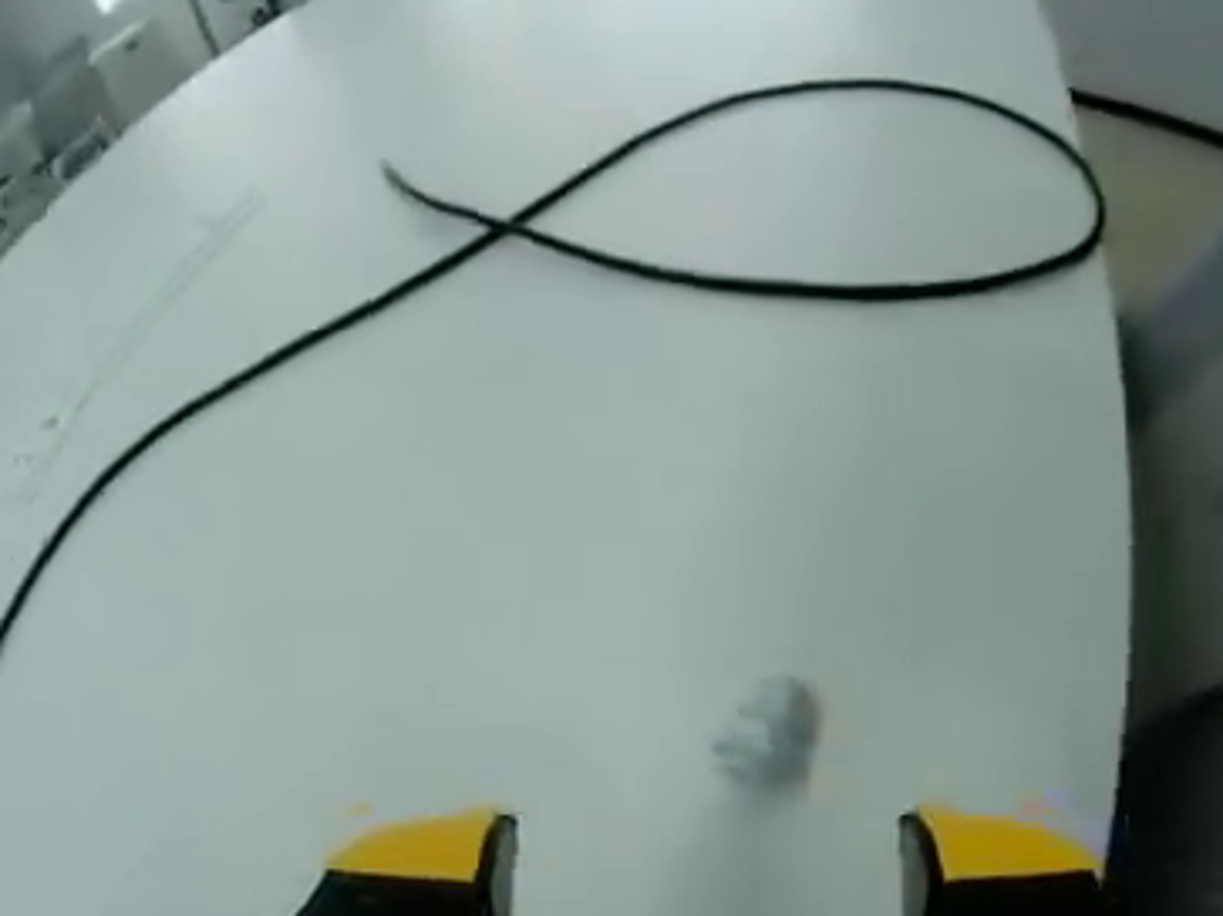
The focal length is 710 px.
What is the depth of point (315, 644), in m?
0.228
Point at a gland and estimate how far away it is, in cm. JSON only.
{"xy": [769, 729], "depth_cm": 19.5}
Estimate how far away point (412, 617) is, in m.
0.231
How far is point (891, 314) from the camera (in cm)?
28.8
